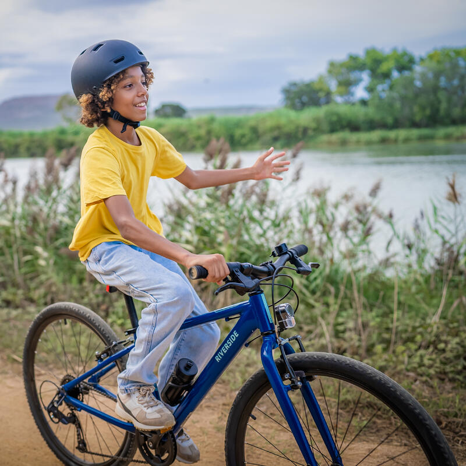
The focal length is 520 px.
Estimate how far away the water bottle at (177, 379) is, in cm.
216.2
